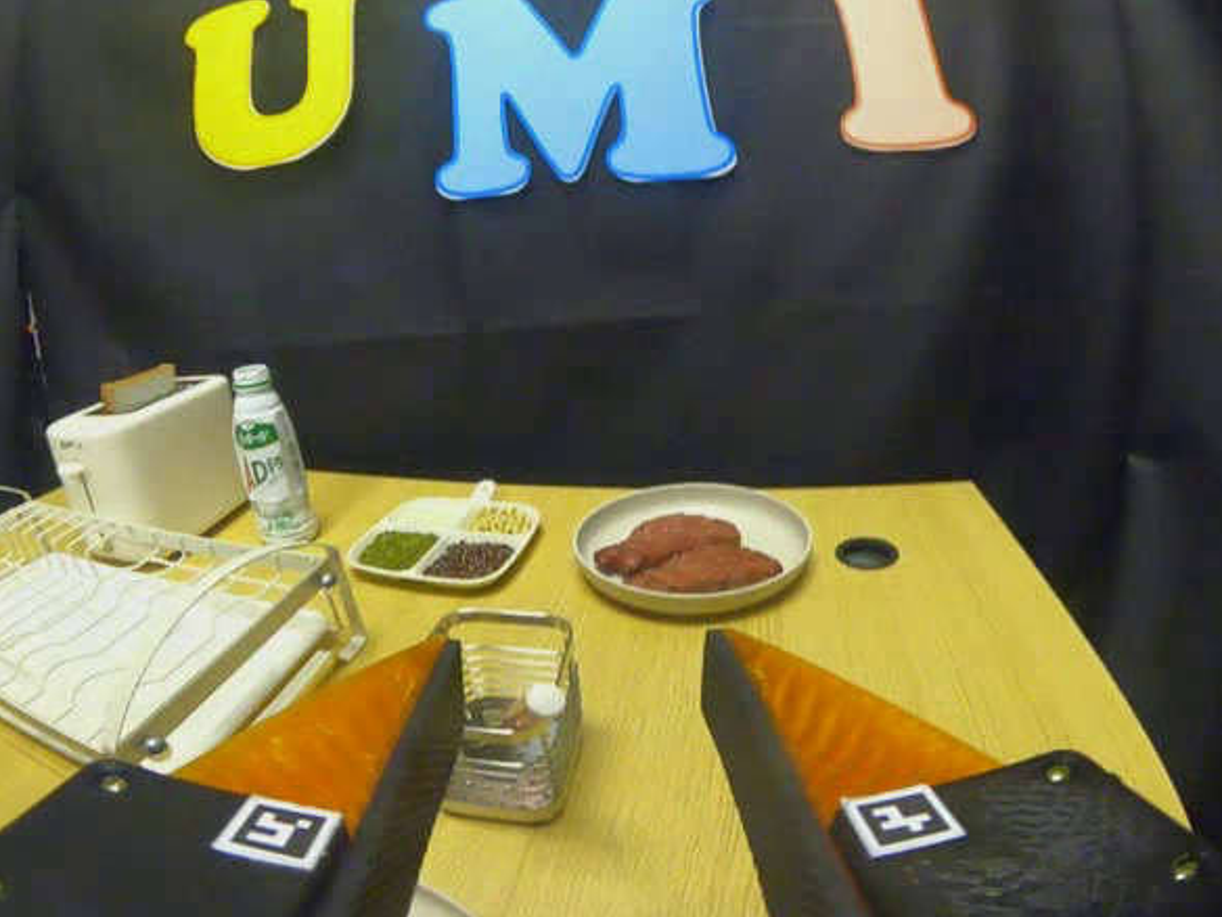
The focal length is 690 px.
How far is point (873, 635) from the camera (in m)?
0.412
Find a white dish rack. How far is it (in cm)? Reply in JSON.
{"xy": [124, 635], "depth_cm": 40.6}
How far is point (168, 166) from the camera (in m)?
0.783
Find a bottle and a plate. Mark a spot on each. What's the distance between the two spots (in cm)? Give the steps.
Bottle: pixel (264, 436), depth ≈ 56.9 cm
Plate: pixel (777, 530), depth ≈ 56.6 cm
Offset in the image plane ≈ 46.4 cm
Depth offset = 56.9 - 56.6 = 0.3 cm
Distance = √(offset in the image plane² + depth offset²) = √(46.4² + 0.3²) = 46.4 cm
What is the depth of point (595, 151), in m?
0.706
